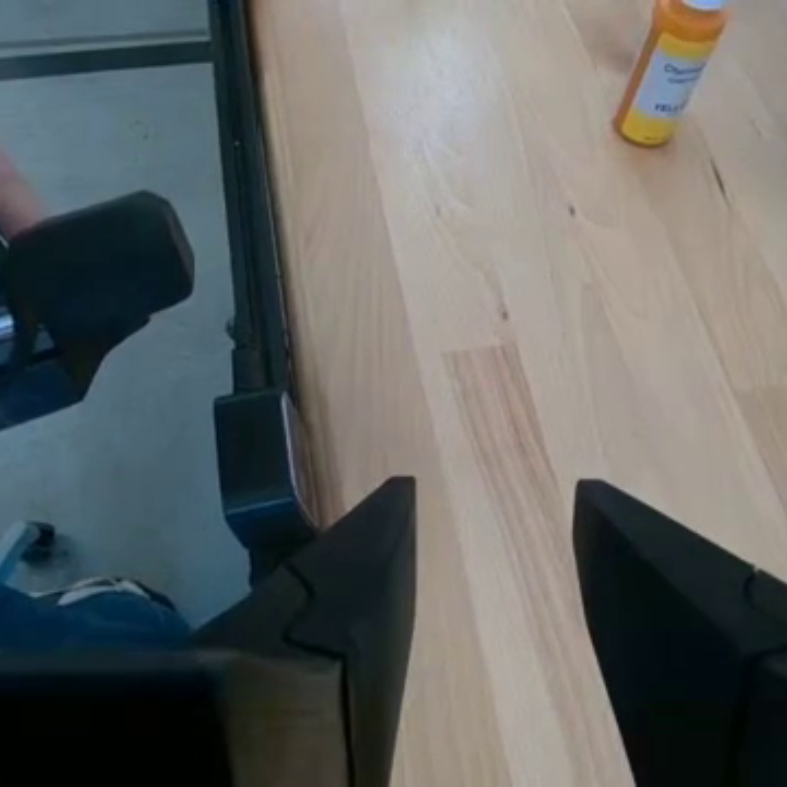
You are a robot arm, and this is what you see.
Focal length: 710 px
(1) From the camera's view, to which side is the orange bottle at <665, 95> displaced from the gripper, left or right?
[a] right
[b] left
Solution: [a]
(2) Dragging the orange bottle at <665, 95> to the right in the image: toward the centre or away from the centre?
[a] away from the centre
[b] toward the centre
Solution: [a]
